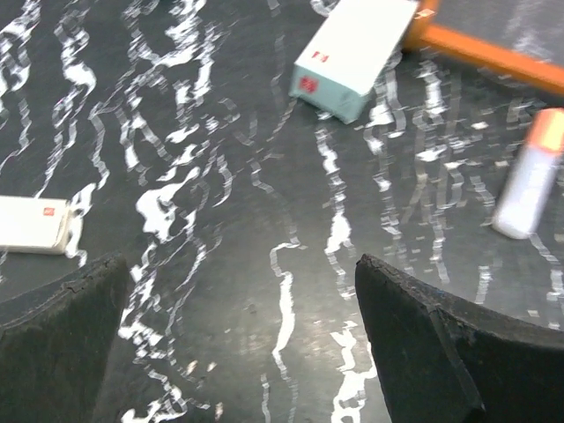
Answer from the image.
(1) If you want to line up with the orange-and-white tube at <522, 202>, is it a left or a right move?
Solution: From what I can see, right.
